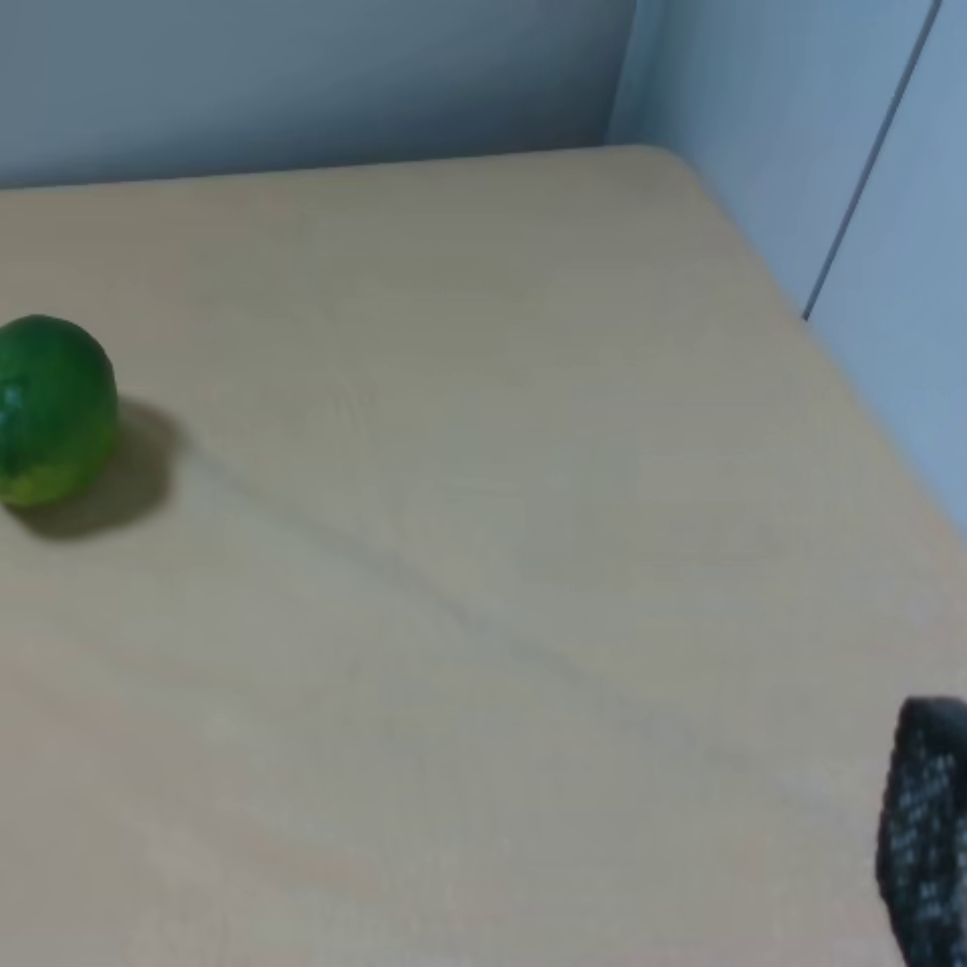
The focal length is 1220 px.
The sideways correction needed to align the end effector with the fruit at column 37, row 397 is 12.3 cm to the left.
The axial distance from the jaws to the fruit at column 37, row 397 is 34.8 cm.
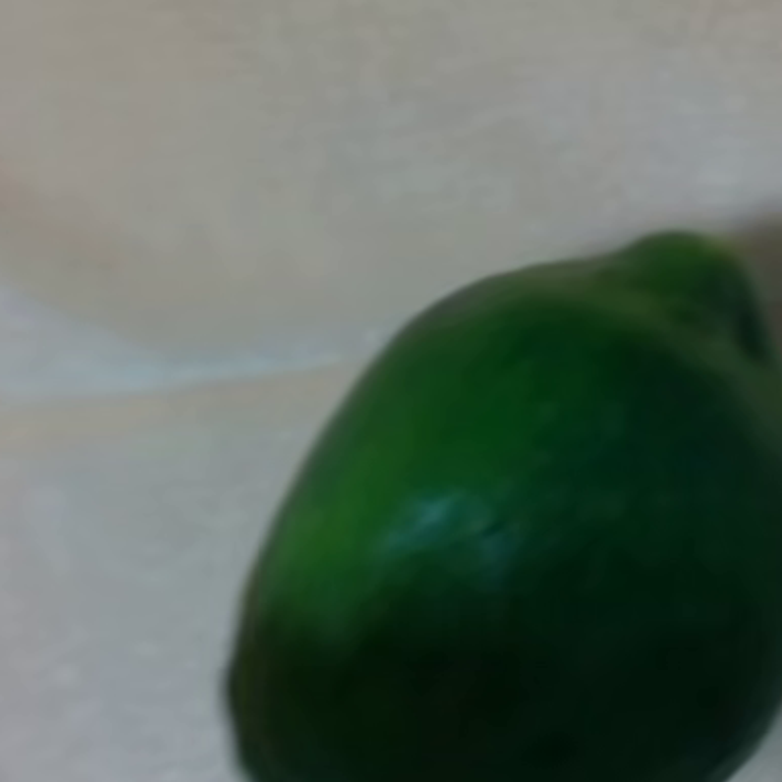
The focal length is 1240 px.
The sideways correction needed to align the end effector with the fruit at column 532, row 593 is 1.1 cm to the right.
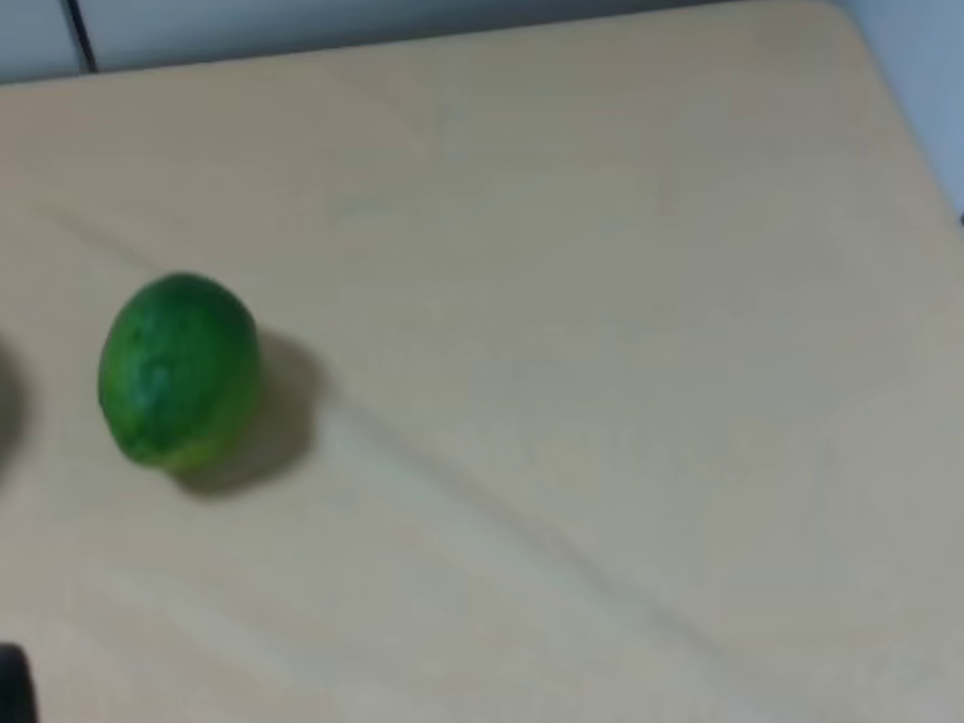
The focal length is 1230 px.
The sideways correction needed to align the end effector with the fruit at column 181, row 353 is 10.4 cm to the left.
